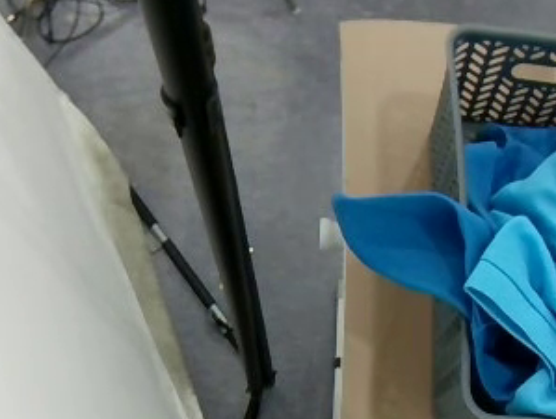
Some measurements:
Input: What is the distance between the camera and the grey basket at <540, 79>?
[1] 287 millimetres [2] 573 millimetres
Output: [2]
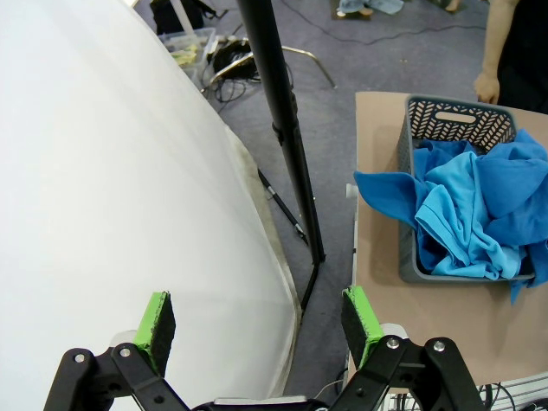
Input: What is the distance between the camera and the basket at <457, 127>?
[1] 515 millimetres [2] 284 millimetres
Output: [1]
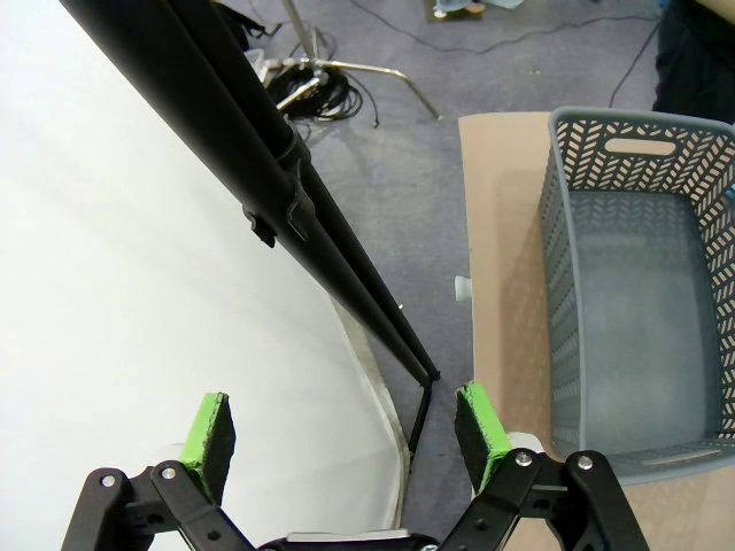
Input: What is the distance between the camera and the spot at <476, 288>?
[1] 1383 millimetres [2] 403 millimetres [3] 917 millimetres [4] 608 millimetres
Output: [2]
